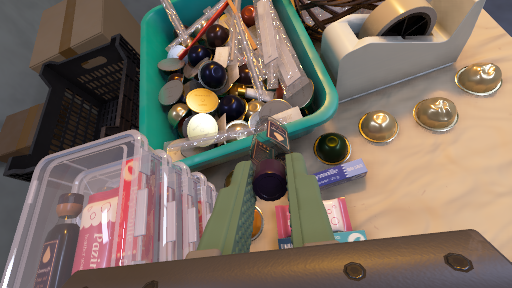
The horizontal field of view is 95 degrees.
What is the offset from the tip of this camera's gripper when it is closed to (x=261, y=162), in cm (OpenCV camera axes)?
(-0.6, -0.6, -1.2)

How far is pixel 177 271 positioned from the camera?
0.06m

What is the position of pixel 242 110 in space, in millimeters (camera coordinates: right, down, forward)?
(-23, -58, 408)

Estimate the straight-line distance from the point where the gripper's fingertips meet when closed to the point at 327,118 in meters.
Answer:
0.19

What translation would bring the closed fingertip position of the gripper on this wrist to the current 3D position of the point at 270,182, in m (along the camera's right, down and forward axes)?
(-0.002, 0.004, -0.022)

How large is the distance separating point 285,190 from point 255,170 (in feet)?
0.07

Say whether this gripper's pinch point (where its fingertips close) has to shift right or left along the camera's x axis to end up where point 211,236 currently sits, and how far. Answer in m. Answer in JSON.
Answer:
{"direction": "left", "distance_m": 0.027}

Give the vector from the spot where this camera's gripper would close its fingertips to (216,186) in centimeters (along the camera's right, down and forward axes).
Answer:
(-7.7, 5.5, 25.0)

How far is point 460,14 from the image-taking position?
315 mm

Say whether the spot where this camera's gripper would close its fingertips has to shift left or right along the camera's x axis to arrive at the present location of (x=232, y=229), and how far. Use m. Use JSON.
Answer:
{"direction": "left", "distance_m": 0.019}

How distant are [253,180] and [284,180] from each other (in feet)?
0.06

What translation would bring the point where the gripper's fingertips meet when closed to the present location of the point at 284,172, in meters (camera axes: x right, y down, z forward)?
(0.006, -0.001, -0.018)

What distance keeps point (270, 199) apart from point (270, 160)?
2.2cm

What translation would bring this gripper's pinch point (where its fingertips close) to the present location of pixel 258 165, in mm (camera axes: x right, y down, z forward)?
(-8, -4, -12)

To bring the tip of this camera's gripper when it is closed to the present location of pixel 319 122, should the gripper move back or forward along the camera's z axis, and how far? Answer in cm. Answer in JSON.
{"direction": "forward", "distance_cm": 16.3}

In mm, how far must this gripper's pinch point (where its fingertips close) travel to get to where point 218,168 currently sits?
275

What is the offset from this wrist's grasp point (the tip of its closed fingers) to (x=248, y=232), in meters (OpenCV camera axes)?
(-0.013, 0.023, -0.044)

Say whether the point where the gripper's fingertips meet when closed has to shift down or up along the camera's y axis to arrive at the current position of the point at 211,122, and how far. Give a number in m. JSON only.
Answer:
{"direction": "up", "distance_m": 0.052}

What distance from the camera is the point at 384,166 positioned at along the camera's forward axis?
34.4 centimetres

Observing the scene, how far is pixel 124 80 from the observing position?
2.277ft
